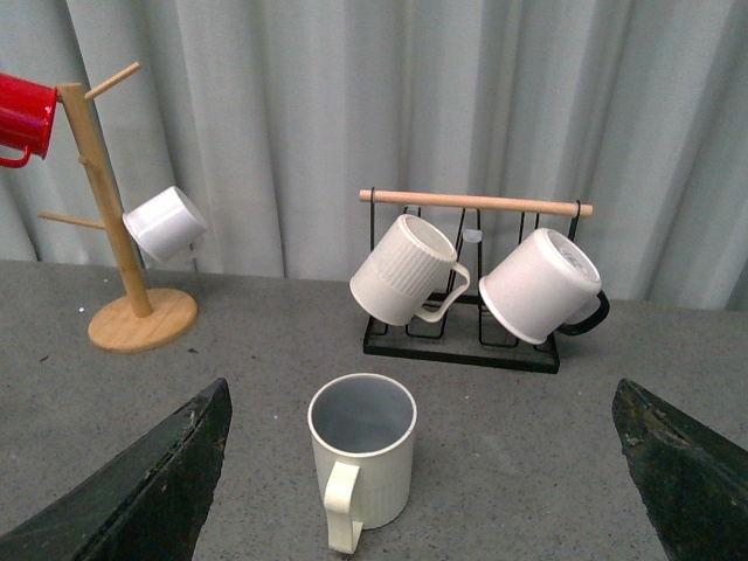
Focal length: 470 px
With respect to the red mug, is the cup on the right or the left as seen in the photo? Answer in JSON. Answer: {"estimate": "right"}
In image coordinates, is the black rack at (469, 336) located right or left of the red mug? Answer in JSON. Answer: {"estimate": "right"}
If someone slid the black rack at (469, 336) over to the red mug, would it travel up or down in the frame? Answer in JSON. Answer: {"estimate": "up"}
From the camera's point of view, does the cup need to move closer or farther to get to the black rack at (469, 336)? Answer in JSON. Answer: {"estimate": "farther"}
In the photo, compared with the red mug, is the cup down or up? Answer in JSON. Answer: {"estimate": "down"}
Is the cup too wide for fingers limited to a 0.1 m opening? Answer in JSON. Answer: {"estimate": false}
